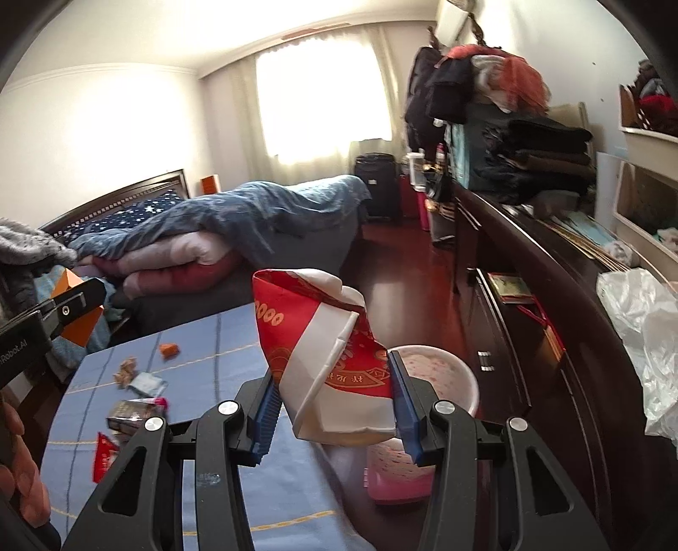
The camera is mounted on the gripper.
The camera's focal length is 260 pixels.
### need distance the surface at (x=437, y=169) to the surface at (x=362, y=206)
2.4 feet

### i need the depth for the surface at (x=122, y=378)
1.2 feet

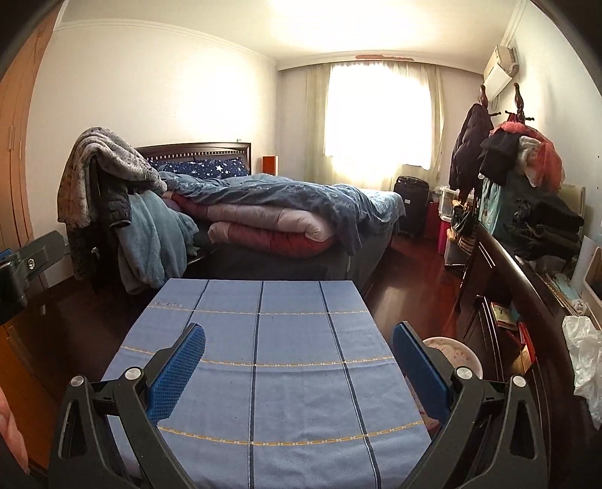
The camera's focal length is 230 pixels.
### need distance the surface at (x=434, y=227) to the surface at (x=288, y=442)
9.4 feet

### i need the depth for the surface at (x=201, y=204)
3.3 feet

